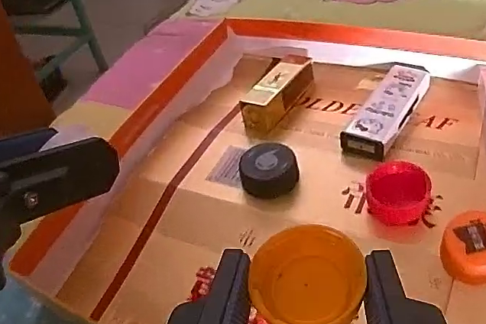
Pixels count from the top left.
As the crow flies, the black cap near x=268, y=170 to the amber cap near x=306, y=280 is 0.119 m.
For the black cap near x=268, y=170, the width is 0.029 m.
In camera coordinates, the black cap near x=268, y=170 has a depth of 0.230 m.
